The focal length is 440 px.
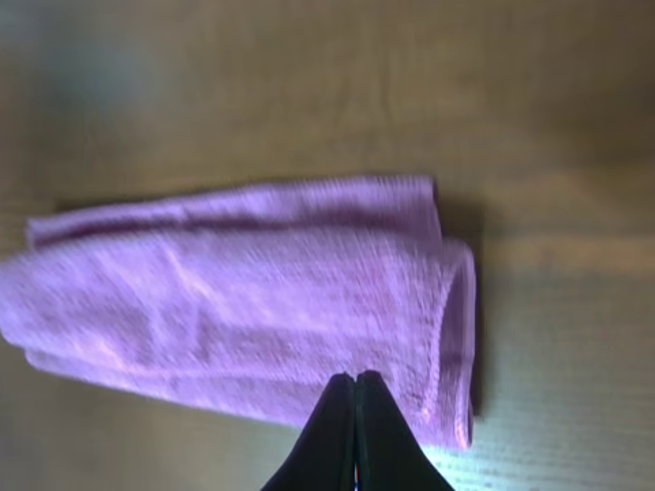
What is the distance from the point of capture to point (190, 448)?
0.272 meters

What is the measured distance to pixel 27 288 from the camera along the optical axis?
0.961 ft

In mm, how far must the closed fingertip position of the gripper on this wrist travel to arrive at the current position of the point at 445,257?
106

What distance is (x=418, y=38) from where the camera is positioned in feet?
0.664

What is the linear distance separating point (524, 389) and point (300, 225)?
12.9 centimetres

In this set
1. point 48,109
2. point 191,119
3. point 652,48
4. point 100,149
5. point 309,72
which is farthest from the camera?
point 48,109

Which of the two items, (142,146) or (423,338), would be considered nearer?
(423,338)

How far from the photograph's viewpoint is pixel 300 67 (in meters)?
0.232

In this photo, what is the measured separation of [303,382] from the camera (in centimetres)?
22.3

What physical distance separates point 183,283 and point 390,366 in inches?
4.87

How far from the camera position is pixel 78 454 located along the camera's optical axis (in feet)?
1.054

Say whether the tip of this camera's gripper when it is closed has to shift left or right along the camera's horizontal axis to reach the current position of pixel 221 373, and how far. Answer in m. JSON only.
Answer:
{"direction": "left", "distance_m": 0.062}

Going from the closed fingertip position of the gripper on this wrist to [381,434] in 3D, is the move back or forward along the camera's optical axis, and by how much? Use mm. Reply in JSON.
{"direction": "back", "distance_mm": 29}

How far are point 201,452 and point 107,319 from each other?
9.8cm

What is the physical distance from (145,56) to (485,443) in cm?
29.3

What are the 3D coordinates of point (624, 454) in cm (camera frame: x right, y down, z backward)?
(11.7, 8.2, -16.7)

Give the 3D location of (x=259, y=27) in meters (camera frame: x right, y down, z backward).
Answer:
(-0.037, -0.119, -0.243)

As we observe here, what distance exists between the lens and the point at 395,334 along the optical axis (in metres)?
0.196

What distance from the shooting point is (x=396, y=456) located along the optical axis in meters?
0.060

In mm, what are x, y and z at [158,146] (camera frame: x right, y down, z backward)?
(-104, -62, -280)

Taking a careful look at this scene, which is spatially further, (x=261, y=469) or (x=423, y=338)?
(x=261, y=469)

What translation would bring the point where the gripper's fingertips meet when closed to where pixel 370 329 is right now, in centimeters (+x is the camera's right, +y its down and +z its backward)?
(1.5, 0.4, -10.7)

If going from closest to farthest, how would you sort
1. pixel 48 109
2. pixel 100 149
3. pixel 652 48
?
pixel 652 48 < pixel 100 149 < pixel 48 109

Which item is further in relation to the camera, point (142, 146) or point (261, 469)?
point (142, 146)

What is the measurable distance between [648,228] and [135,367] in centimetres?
27.0

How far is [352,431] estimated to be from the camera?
7.0 cm

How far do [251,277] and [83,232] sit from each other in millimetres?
149
